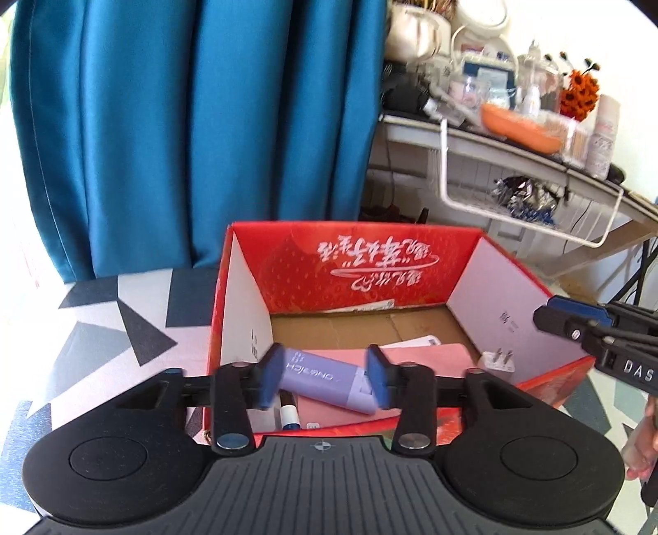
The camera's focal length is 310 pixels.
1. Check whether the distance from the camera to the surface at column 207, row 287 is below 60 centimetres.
yep
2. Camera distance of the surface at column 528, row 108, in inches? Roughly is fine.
Around 21 inches.
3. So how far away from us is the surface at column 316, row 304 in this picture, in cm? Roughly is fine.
Roughly 36 centimetres from the viewpoint.
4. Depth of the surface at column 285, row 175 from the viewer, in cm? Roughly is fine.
Close to 38 centimetres.
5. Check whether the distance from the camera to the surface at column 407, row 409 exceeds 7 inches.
nope
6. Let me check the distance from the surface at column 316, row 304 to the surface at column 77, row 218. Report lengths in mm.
approx 363 millimetres
